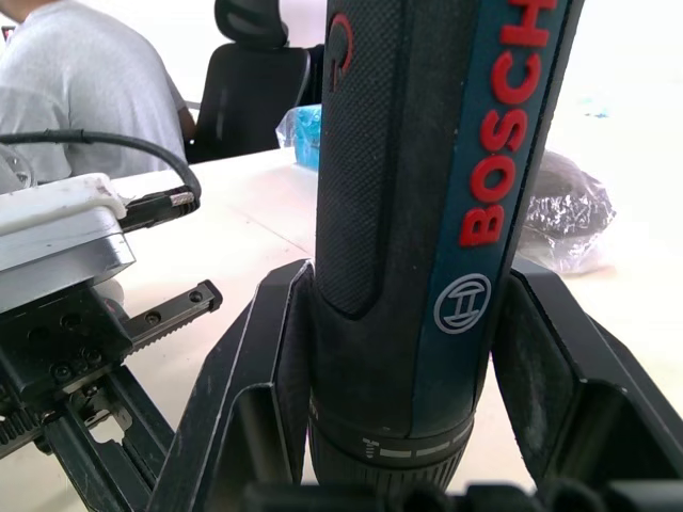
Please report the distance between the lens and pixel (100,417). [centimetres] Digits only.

14.2

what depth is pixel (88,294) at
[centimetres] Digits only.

13.3

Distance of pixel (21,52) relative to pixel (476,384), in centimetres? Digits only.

102.7

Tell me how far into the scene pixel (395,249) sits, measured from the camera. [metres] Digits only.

0.063

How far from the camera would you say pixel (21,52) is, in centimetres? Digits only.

78.2

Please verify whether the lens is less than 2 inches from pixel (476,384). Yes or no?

no

